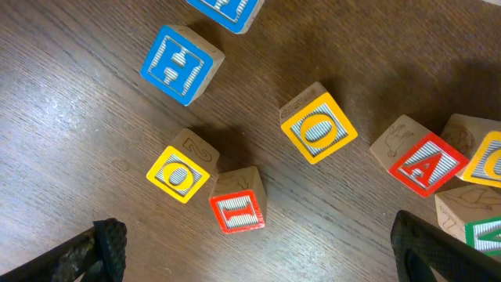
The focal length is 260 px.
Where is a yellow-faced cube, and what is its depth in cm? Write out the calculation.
Position in the image: (317, 128)
Edges: (292, 142), (339, 107)
Apparent size = sqrt((339 - 292)**2 + (142 - 107)**2) = 59 px
True size ~ 2.9 cm
Distance = focal length * true size / apparent size = 260 * 2.9 / 59 = 12.8 cm
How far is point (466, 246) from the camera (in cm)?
6.4
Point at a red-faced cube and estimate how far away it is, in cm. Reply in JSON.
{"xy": [237, 199], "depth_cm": 15.6}
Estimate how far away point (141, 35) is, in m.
0.152
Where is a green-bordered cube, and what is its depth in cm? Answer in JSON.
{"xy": [482, 230], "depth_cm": 14.7}
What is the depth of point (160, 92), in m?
0.165
